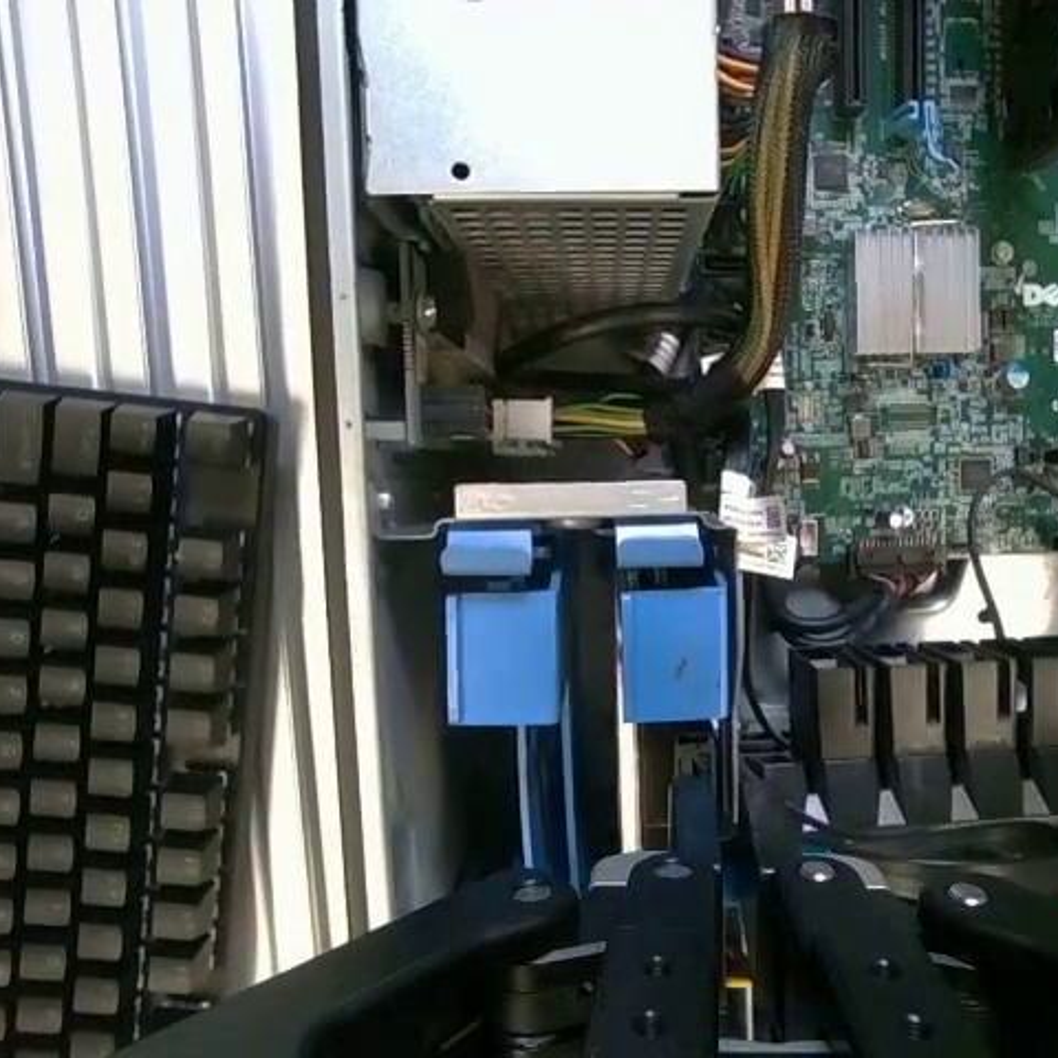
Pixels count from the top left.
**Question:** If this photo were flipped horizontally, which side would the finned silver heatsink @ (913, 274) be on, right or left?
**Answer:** Left.

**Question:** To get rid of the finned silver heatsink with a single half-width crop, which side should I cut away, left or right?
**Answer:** Right.

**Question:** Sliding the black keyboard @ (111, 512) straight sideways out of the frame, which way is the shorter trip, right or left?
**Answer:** Left.

